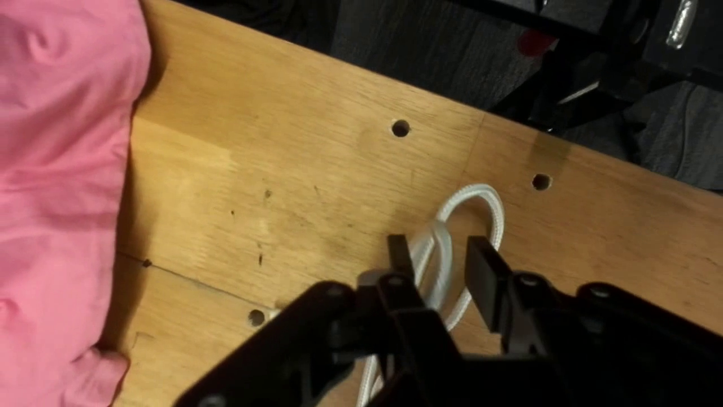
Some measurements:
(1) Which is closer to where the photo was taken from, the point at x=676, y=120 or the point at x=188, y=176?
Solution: point at x=188, y=176
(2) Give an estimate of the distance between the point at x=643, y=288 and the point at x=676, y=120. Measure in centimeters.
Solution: 113.4
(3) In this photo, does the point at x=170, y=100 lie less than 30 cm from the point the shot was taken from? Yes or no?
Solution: yes
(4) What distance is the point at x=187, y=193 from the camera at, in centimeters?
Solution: 23.6
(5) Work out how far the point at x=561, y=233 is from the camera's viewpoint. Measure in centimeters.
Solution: 22.5
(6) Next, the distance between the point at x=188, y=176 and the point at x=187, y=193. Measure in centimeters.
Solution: 1.0
